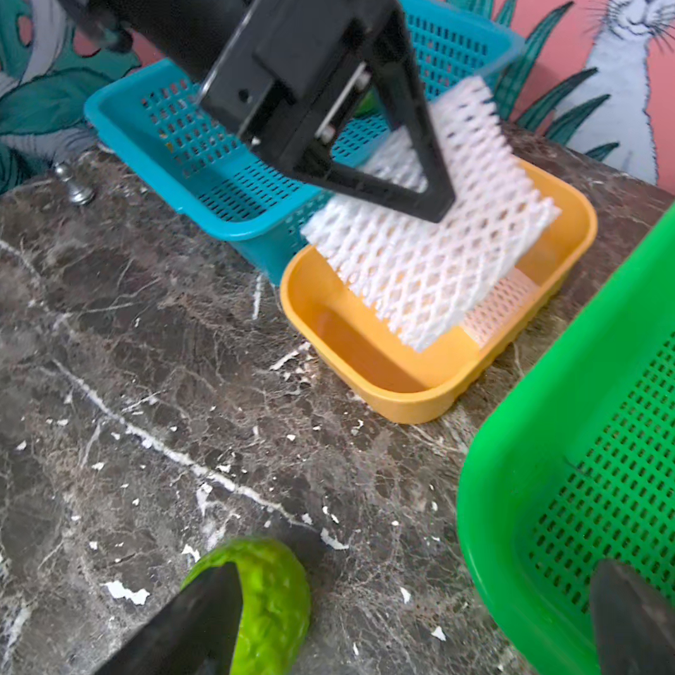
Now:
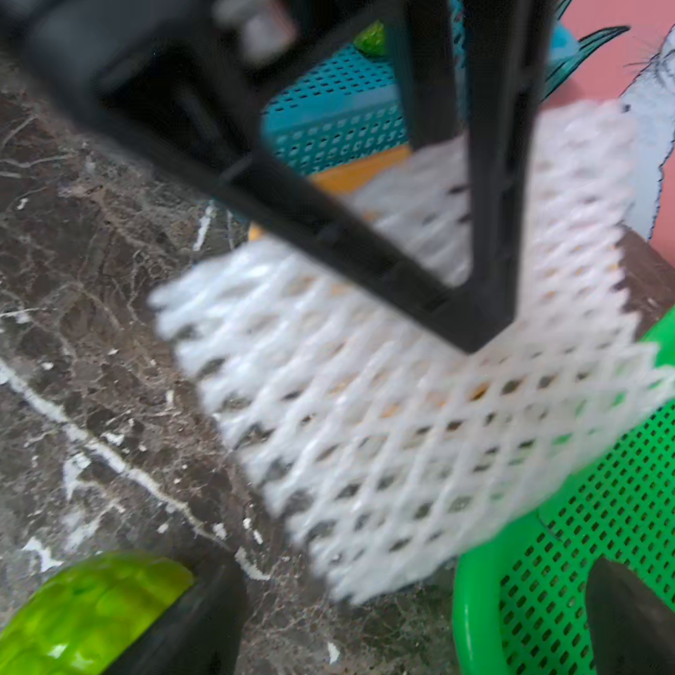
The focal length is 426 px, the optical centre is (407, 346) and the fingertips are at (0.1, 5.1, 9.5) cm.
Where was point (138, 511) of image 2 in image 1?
[249, 515]
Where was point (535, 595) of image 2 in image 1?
[572, 526]
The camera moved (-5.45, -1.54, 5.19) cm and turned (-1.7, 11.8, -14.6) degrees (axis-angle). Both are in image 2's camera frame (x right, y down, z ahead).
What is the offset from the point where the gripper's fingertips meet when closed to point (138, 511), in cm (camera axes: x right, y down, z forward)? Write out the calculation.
Match in image 1: (249, 515)
Lens distortion: small, but non-square pixels can throw off triangulation
Estimated depth ≈ 21.6 cm
Right of the camera ≈ -13.7 cm
Down from the camera ≈ 7.8 cm
Offset = (right, down, depth) − fingertips = (-13.7, 7.8, 21.6) − (0.1, 5.1, 9.5) = (-13.8, 2.7, 12.1) cm
Would closing now pinch that exact spot? no
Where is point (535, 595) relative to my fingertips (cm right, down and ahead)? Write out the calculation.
Match in image 1: (572, 526)
Lens distortion: small
Without the rotation = (572, 526) rotated by (1.7, -11.8, 14.6) degrees = (432, 527)
Disparity in x = 432 − 535 = -103 px
Pixels from centre = 432 − 407 = 25 px
Depth = (focal length × move right − pixels from centre × move ahead) / disparity = (426 × (-5.45) − 25 × 5.19) / (-103) = (-2321.7 − 129.75) / (-103) = -2451.45 / (-103) = 23.8 cm
Right of the camera ≈ 7.1 cm
Down from the camera ≈ 13.0 cm
Offset = (right, down, depth) − fingertips = (7.1, 13.0, 23.8) − (0.1, 5.1, 9.5) = (7.0, 7.9, 14.3) cm
Would closing now pinch that exact spot? no
